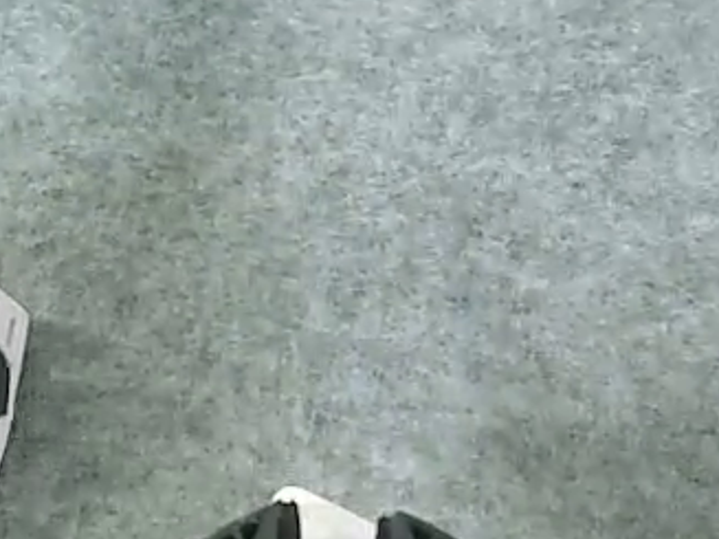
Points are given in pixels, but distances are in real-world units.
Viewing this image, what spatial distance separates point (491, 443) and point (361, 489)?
32 mm

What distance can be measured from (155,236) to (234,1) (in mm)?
78

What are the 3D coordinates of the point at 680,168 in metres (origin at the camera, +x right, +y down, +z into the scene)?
(0.082, -0.026, 0.258)

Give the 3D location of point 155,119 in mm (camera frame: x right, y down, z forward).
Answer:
(-57, -41, 284)

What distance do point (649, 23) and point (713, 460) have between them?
12.3 cm

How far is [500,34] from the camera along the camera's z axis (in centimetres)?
28.3

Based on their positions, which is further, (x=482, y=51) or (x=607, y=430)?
(x=482, y=51)

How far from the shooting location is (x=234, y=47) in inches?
11.49

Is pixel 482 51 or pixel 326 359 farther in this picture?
pixel 482 51

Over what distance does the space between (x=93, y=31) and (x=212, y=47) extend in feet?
0.121

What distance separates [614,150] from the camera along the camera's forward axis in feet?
0.863

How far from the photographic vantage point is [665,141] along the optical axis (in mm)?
262

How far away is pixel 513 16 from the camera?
286 mm

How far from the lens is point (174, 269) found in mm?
261

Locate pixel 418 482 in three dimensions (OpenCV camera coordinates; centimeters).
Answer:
(1.4, 5.0, 22.9)

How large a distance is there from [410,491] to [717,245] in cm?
9.8

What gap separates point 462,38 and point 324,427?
0.118 metres

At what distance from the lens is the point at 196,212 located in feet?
0.881

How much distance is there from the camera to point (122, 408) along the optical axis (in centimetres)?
24.6

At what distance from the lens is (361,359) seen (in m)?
0.244
